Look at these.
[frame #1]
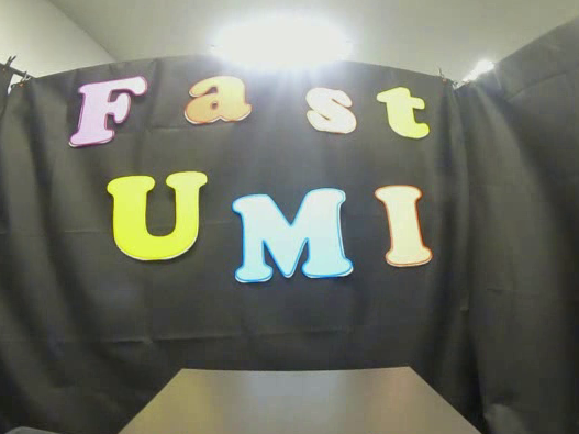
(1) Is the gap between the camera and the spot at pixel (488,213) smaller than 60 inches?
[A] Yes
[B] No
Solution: [A] Yes
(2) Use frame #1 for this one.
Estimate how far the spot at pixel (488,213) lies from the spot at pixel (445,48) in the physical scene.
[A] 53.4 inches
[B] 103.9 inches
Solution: [A] 53.4 inches
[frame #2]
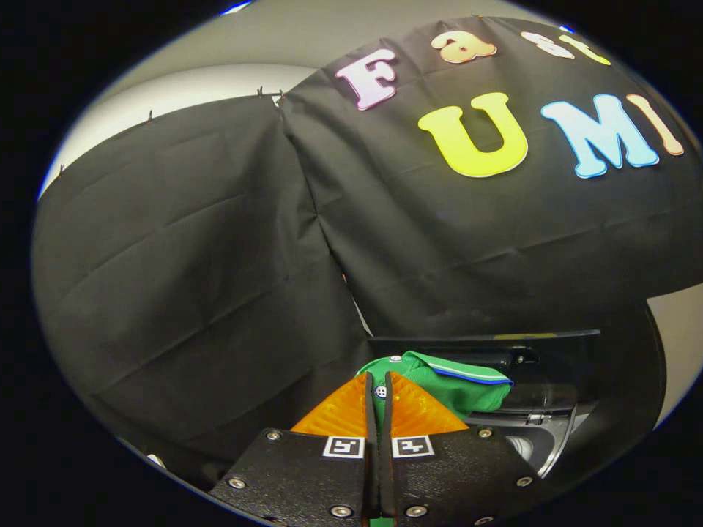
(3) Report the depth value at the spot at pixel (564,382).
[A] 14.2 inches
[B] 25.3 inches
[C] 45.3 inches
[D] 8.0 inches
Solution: [D] 8.0 inches
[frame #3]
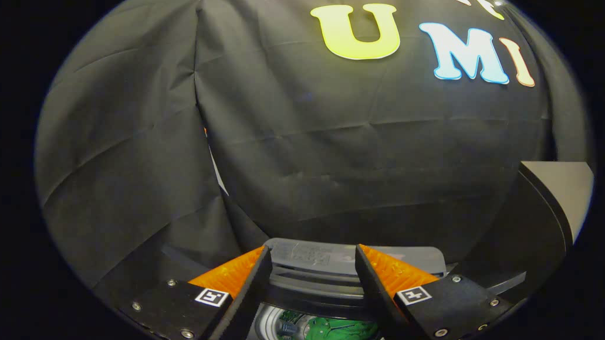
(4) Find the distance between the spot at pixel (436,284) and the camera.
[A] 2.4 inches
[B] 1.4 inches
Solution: [A] 2.4 inches
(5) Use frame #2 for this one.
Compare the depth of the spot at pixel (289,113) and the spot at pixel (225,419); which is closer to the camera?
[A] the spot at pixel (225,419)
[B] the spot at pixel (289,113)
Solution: [A] the spot at pixel (225,419)
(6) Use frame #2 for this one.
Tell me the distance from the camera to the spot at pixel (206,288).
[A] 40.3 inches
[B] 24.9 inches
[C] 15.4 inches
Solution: [B] 24.9 inches
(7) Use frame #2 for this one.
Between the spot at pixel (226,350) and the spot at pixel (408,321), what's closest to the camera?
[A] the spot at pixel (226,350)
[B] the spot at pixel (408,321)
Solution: [A] the spot at pixel (226,350)
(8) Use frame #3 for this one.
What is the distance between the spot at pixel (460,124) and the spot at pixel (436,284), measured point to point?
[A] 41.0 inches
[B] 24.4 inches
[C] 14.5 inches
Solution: [B] 24.4 inches
